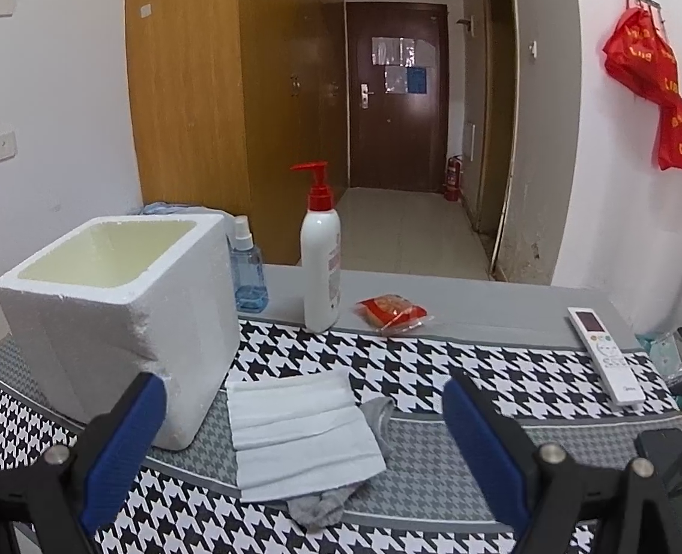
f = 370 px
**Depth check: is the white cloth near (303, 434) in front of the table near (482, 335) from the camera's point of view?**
Yes

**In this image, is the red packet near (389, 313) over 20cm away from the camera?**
Yes

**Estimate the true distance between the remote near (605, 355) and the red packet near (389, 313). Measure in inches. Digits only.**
11.3

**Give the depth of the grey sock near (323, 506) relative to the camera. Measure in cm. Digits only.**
22.1

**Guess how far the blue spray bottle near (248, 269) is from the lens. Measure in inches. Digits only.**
18.1

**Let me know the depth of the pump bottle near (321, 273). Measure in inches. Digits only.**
16.1

